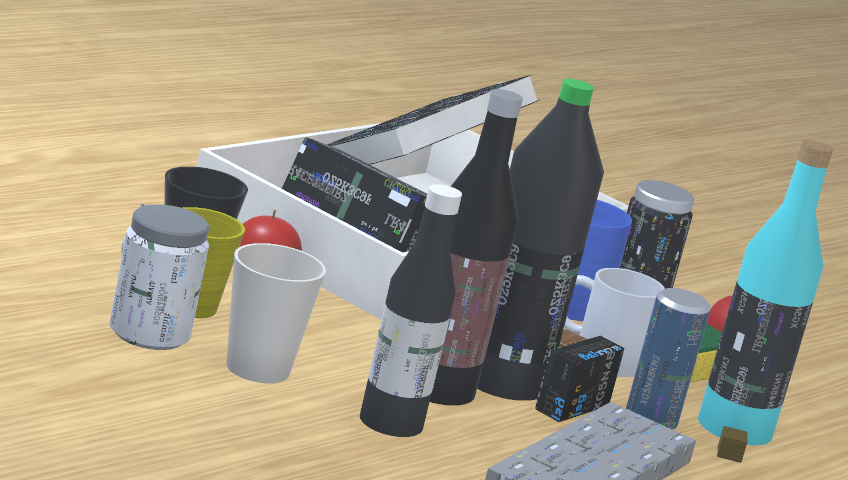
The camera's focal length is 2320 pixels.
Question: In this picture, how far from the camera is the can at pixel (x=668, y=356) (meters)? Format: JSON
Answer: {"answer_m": 2.2}

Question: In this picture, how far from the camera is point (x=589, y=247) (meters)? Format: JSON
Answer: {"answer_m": 2.5}

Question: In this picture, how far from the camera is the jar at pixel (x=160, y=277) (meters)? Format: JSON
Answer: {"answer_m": 2.1}

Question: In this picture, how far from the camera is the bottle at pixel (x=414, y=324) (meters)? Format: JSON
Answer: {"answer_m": 2.1}

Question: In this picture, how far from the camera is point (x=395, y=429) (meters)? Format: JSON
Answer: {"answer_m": 2.1}

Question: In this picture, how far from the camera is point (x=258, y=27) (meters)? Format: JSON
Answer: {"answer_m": 3.3}

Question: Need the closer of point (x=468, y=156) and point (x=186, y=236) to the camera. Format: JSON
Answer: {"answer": "point (x=186, y=236)"}

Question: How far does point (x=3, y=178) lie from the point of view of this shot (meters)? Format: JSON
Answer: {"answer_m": 2.5}

